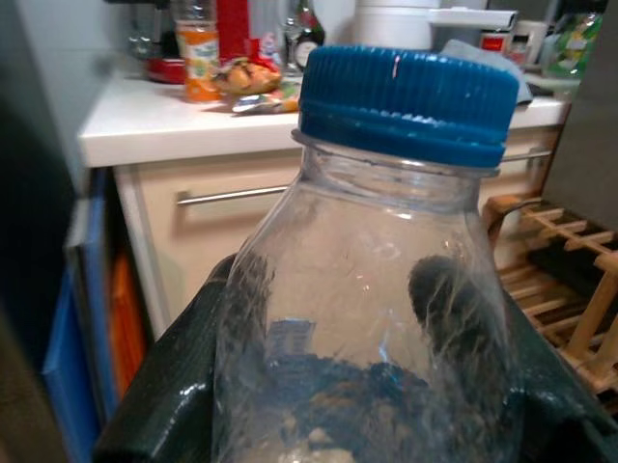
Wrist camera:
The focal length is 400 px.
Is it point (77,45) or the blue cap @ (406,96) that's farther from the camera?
Point (77,45) is further away.

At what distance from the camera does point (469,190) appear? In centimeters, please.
It's 6.6 centimeters away.

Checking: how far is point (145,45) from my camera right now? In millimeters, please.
Approximately 769 millimeters.

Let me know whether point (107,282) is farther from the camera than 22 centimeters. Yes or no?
yes

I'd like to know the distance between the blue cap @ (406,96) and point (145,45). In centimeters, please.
About 85.9 centimeters apart.

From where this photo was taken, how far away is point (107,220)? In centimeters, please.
Its depth is about 46.2 centimeters.

